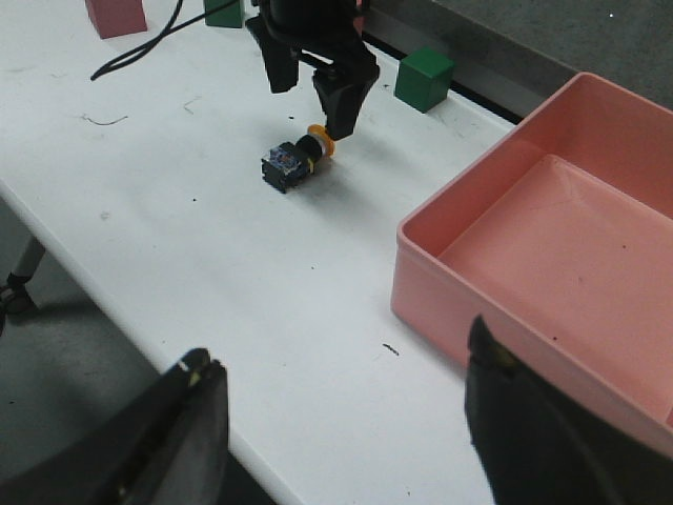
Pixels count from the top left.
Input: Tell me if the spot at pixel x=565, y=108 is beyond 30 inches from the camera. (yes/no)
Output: no
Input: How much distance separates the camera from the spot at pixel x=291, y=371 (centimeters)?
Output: 40.8 centimeters
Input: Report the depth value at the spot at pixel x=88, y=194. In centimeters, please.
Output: 50.6 centimeters
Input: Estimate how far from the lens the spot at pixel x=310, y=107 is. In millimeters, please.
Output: 617 millimeters
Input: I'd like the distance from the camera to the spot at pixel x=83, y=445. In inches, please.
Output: 3.0 inches
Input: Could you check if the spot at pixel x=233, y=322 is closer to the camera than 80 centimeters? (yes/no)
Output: yes
